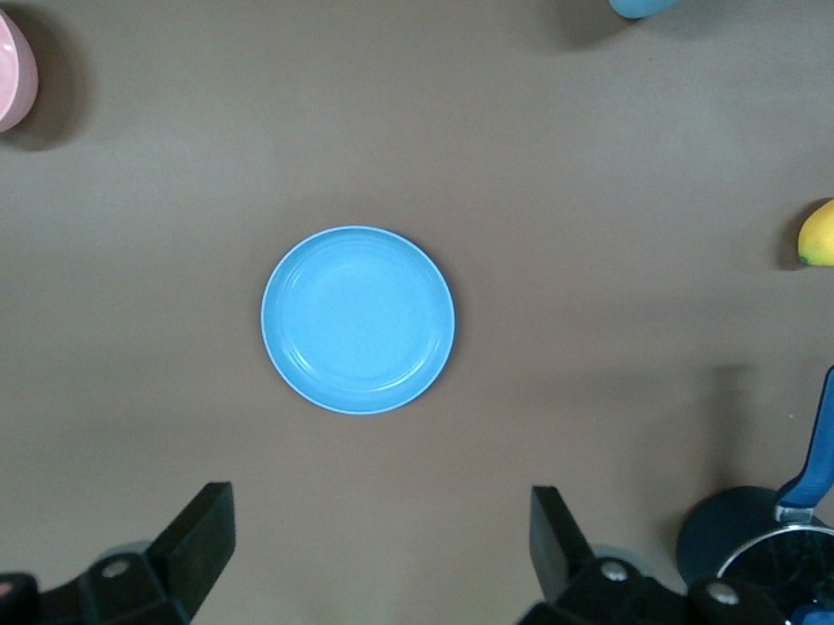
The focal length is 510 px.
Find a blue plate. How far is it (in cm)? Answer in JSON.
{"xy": [357, 311], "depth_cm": 53.8}
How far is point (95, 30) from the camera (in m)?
0.490
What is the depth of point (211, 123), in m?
0.506
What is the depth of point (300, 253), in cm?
51.5
